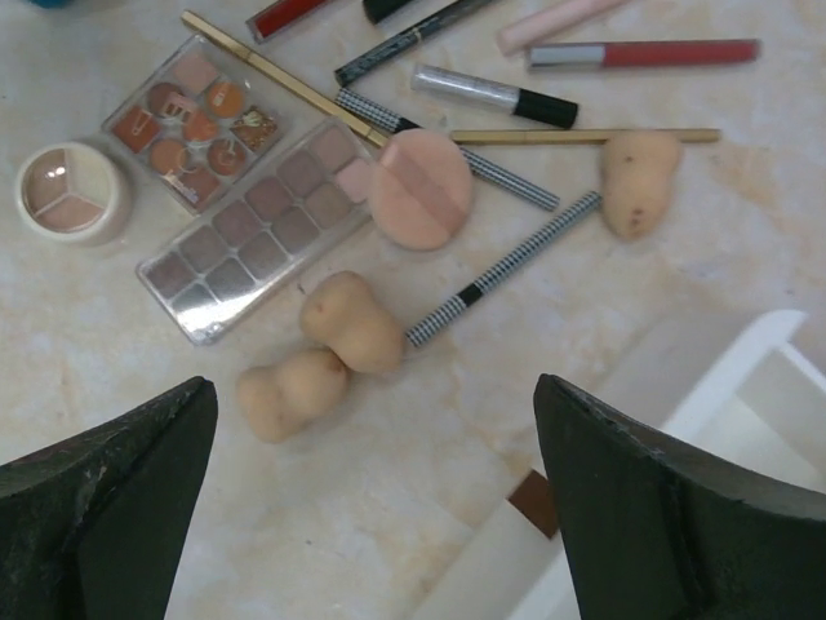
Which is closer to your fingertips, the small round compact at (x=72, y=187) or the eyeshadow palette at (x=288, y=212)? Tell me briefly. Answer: the eyeshadow palette
